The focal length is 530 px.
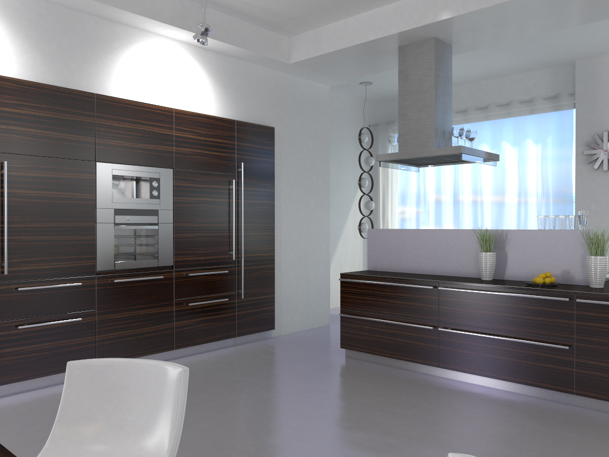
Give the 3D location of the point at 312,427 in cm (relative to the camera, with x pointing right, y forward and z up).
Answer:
(5, 350, -132)

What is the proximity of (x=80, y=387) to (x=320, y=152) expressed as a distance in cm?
527

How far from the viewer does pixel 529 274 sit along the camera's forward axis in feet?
14.9

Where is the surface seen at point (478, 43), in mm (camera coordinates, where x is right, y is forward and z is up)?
(1780, 5398, 1896)

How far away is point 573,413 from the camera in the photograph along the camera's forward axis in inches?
147

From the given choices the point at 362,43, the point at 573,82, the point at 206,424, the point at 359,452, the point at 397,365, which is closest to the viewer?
the point at 359,452

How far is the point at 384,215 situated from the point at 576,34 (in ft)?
13.2

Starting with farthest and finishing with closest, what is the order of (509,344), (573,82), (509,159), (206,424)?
(509,159), (573,82), (509,344), (206,424)

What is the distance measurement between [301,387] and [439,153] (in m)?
2.59

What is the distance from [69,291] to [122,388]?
270cm

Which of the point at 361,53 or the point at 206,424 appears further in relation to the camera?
the point at 361,53

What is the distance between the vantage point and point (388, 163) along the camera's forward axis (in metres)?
5.82

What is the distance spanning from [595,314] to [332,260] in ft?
16.4

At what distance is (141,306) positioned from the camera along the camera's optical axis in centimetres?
497

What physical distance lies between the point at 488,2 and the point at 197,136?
299 cm

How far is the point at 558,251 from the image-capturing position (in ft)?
14.4

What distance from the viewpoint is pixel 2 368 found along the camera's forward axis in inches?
161

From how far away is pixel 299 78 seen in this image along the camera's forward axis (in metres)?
6.65

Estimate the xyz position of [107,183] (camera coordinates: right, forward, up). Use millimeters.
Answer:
(-1760, 4709, 401)

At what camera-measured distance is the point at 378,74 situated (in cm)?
758

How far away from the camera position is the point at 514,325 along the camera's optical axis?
4167 mm

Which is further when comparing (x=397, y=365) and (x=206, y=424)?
(x=397, y=365)

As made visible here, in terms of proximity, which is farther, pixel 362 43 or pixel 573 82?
pixel 573 82
